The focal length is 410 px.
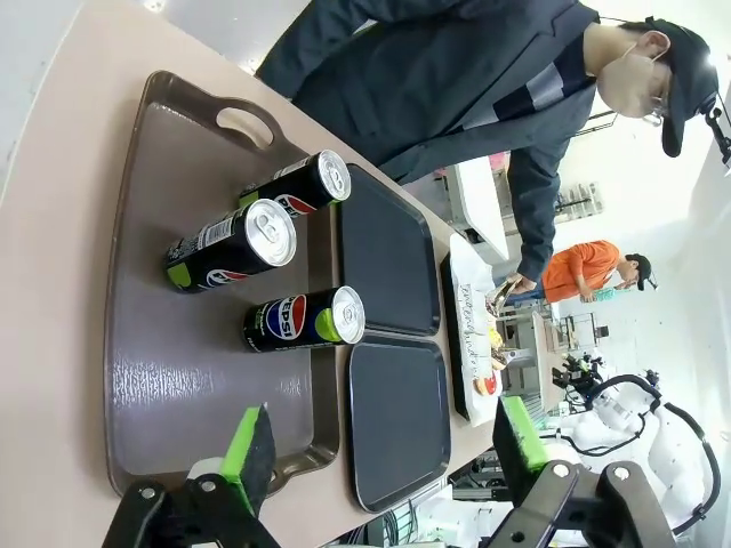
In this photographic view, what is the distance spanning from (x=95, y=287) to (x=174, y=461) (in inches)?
6.32

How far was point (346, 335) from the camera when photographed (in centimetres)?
35.5

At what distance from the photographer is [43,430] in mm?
219

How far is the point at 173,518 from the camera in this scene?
0.084 m

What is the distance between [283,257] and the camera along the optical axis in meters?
0.307

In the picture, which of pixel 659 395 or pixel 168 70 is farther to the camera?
pixel 659 395

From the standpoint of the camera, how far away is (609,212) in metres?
3.014

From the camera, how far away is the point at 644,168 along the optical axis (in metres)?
2.833

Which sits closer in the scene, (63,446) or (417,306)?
(63,446)

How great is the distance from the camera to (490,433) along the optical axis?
1.015 meters

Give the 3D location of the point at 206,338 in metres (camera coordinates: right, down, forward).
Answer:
(-0.149, 0.055, 0.366)

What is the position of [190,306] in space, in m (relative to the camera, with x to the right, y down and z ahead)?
(-0.161, 0.024, 0.358)

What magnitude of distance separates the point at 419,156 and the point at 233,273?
1.864ft

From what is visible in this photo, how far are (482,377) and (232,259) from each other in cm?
73.3

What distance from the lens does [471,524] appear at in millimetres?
910

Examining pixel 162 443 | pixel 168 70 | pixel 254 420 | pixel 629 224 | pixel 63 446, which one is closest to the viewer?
pixel 254 420

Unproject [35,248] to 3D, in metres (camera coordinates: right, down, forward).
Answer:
(-0.247, -0.024, 0.240)

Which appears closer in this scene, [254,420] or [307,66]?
[254,420]

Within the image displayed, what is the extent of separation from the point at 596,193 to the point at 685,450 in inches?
116.11

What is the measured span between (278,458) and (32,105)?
0.415 meters

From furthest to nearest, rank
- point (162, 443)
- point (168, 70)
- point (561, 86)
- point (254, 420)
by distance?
point (561, 86)
point (168, 70)
point (162, 443)
point (254, 420)

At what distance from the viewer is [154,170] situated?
345mm

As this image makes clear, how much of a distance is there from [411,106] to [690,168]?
3.208 m
